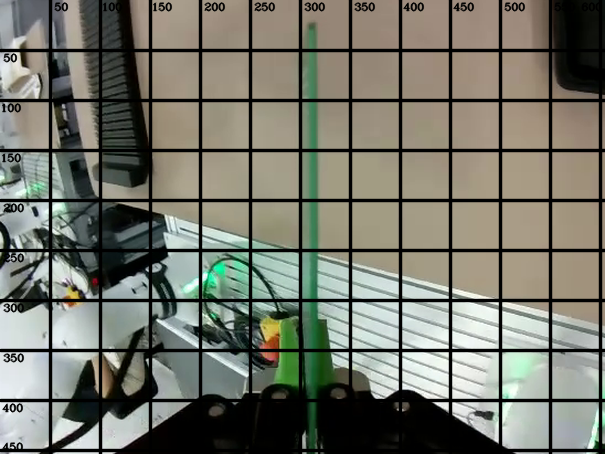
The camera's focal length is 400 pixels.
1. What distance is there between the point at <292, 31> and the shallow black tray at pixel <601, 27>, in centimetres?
29.8
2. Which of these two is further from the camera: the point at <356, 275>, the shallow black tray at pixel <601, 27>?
point at <356, 275>
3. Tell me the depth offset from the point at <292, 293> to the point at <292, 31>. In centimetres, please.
-39.2
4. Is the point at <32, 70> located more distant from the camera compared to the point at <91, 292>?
no
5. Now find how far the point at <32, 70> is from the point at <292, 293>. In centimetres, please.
166.0
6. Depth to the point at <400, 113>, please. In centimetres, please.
34.6
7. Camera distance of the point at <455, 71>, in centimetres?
29.9
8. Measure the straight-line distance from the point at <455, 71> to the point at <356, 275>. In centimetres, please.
41.4
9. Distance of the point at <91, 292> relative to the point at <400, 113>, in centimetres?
189.1
